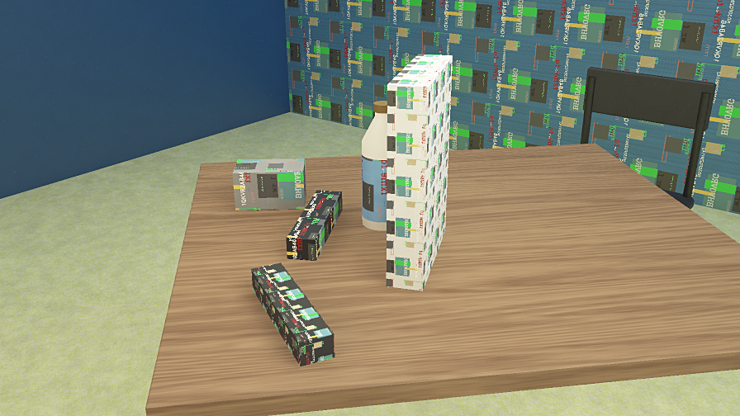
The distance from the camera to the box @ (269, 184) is 4.0 feet.
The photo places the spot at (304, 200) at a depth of 4.1 feet.
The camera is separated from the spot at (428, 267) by 3.3 feet.
